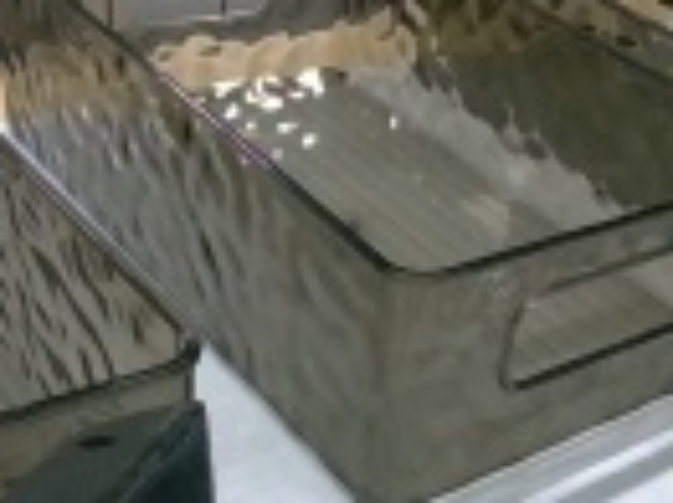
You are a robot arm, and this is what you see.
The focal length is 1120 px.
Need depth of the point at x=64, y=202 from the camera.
About 270 mm

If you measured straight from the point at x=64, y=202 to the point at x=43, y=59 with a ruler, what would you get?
About 152 mm

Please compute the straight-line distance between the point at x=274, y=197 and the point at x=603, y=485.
About 120 mm

